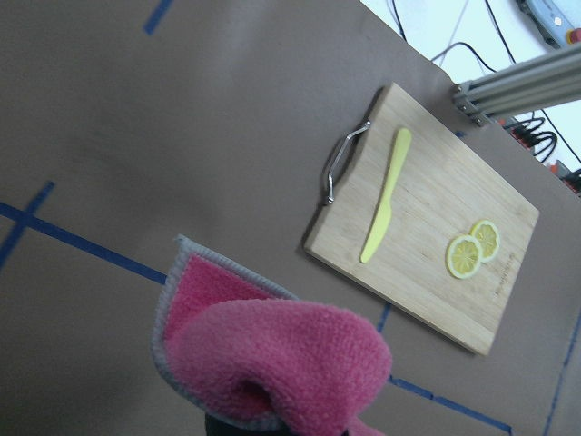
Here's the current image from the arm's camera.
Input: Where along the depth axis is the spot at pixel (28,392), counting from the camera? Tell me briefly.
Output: About 34.4 cm from the camera.
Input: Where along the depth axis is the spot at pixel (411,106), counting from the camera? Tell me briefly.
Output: About 53.4 cm from the camera.
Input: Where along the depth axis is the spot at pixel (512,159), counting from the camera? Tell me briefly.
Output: About 67.9 cm from the camera.
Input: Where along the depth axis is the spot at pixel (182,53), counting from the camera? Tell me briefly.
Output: About 40.5 cm from the camera.
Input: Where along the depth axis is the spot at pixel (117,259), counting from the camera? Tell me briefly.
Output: About 37.7 cm from the camera.
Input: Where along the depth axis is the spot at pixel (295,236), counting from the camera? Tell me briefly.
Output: About 46.7 cm from the camera.
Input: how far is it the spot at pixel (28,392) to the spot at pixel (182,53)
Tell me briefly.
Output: Around 32.7 cm, point to point.
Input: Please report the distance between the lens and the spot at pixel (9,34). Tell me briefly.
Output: Looks like 33.3 cm.
